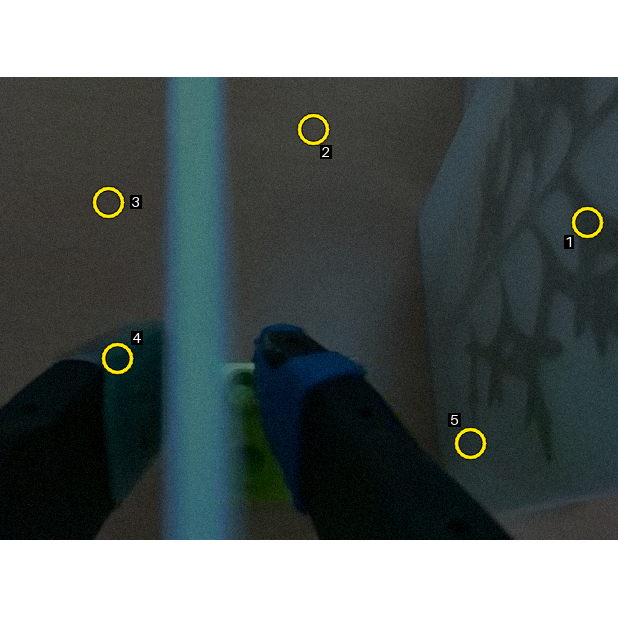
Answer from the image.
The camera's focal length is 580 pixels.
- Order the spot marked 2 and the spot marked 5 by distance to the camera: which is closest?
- For the spot marked 2 versus the spot marked 5, closer to the camera is the spot marked 5.
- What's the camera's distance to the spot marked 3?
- The camera depth at the spot marked 3 is 19 centimeters.
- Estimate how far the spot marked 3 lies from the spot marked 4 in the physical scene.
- A string stretched from the spot marked 4 to the spot marked 3 would measure 10 centimeters.
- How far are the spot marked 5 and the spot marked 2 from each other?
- As the crow flies, the spot marked 5 to the spot marked 2 is 12 centimeters.
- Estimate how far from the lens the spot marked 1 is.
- From the viewpoint of this photo, the spot marked 1 is 9 centimeters away.
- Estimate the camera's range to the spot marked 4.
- From the viewpoint of this photo, the spot marked 4 is 10 centimeters away.
